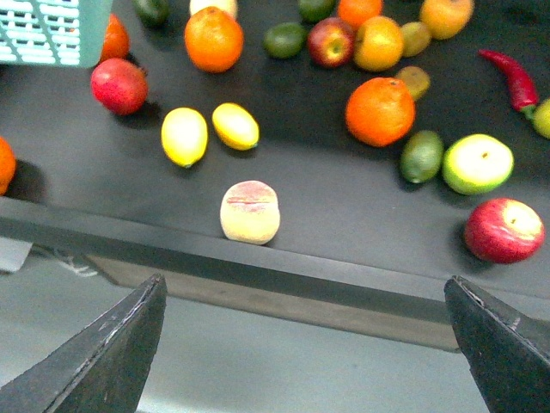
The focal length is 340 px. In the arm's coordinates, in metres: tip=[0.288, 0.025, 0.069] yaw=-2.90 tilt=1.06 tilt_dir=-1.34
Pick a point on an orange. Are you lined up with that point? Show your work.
Orange: at (381, 112)
Where the gripper would land, going straight down: (271, 378)
Error right in the picture ≈ 0.143 m
Error up in the picture ≈ 0.324 m
Picture right, in the arm's axes = (cos(yaw), sin(yaw)) = (cos(-2.90), sin(-2.90)) = (-0.971, -0.239)
Picture up, in the arm's axes = (-sin(yaw), cos(yaw)) = (0.239, -0.971)
Move = error right · picture right + error up · picture up = 0.143 · (-0.971, -0.239) + 0.324 · (0.239, -0.971) = (-0.061, -0.349) m
Goal = tip + move = (0.288, 0.025) + (-0.061, -0.349) = (0.227, -0.324) m
Length of the move = √((-0.061)² + (-0.349)²) = 0.354 m
Lined up (within 0.02 m)? 0.354 ≥ 0.02, so no
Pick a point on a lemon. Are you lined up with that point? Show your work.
Lemon: at (184, 132)
Where the gripper would land, going straight down: (271, 378)
Error right in the picture ≈ -0.125 m
Error up in the picture ≈ 0.295 m
Picture right, in the arm's axes = (cos(yaw), sin(yaw)) = (cos(-2.90), sin(-2.90)) = (-0.971, -0.239)
Picture up, in the arm's axes = (-sin(yaw), cos(yaw)) = (0.239, -0.971)
Move = error right · picture right + error up · picture up = -0.125 · (-0.971, -0.239) + 0.295 · (0.239, -0.971) = (0.192, -0.257) m
Goal = tip + move = (0.288, 0.025) + (0.192, -0.257) = (0.480, -0.232) m
Length of the move = √(0.192² + (-0.257)²) = 0.321 m
Lined up (within 0.02 m)? 0.321 ≥ 0.02, so no
